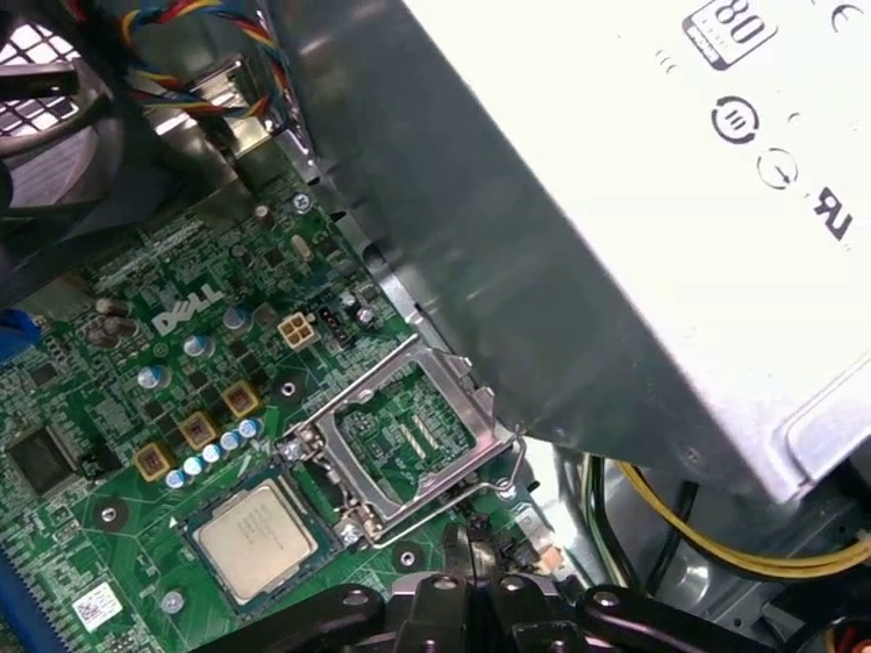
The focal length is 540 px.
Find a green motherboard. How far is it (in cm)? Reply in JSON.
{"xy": [125, 499], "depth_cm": 18.9}
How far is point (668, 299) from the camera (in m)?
0.065
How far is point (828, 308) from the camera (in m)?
0.067
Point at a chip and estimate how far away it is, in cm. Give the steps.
Position in the image: (41, 456)
Opposite edges: (24, 434), (61, 485)
Apparent span = √((61 − 24)² + (485 − 434)²) = 63 px
Physical span ≈ 2.2 cm
Depth = focal length × physical span ÷ apparent span = 540 × 2.2 ÷ 63 = 18.9 cm
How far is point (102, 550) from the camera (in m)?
0.187
